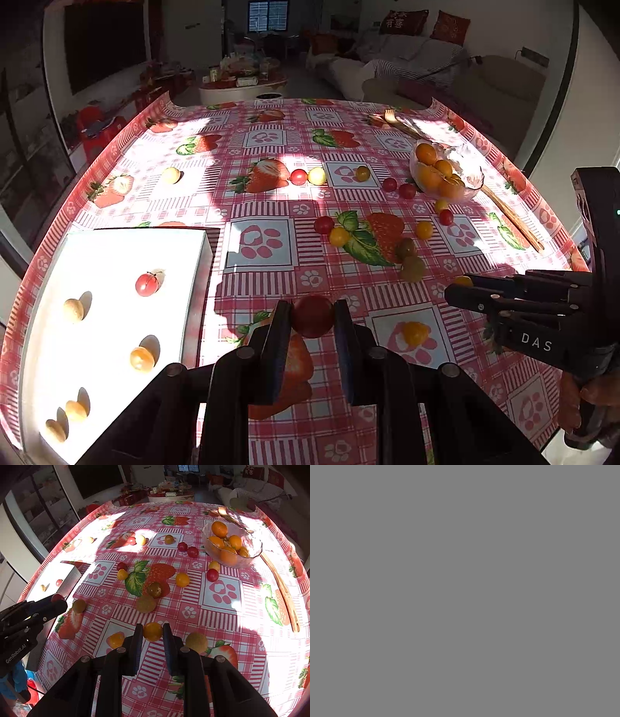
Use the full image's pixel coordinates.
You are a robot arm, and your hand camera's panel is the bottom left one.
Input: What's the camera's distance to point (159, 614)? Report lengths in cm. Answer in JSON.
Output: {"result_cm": 16.4}
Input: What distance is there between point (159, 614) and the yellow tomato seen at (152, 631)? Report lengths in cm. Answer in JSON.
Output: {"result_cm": 5.9}
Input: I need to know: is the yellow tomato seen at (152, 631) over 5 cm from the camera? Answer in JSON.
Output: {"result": true}
